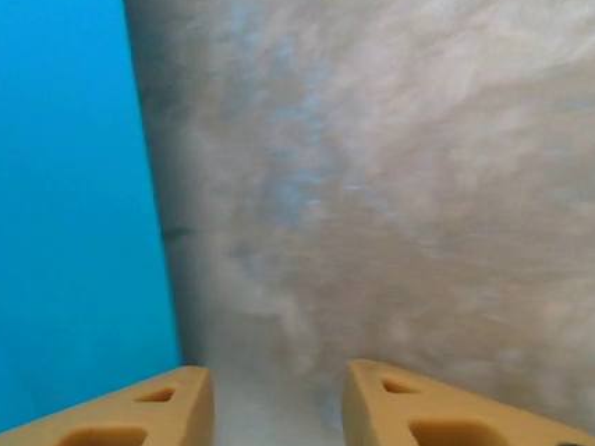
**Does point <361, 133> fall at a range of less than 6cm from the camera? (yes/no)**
no

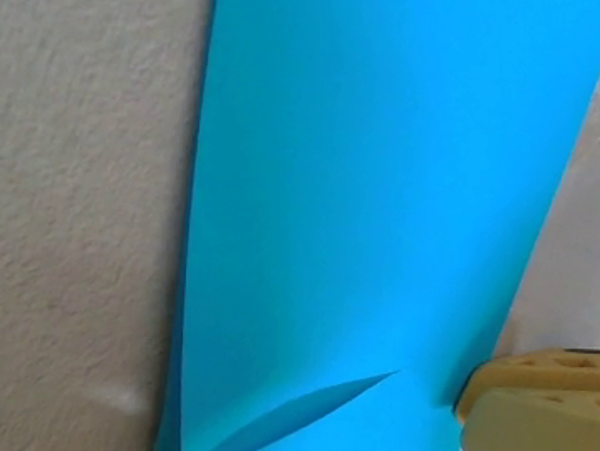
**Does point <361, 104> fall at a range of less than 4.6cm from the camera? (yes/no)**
no

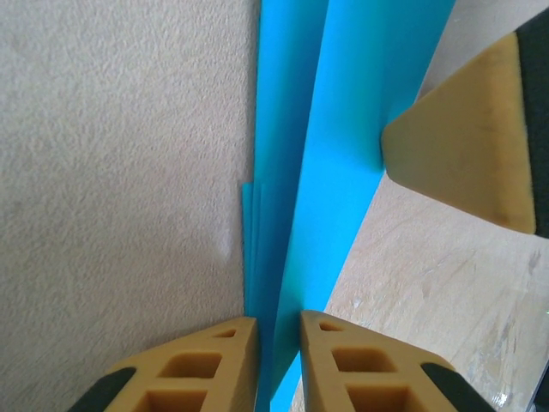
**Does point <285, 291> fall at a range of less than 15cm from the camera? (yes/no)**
yes

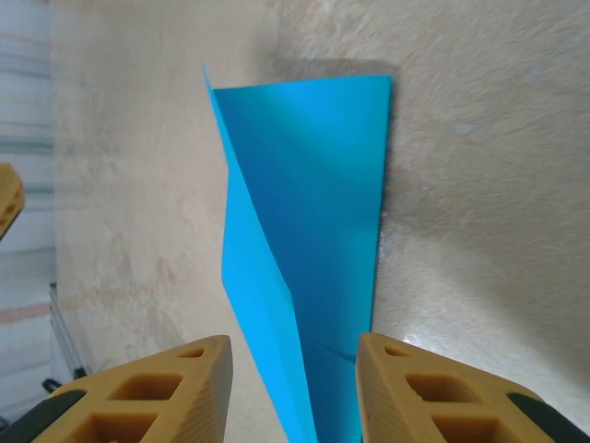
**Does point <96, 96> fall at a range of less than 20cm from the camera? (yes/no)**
no

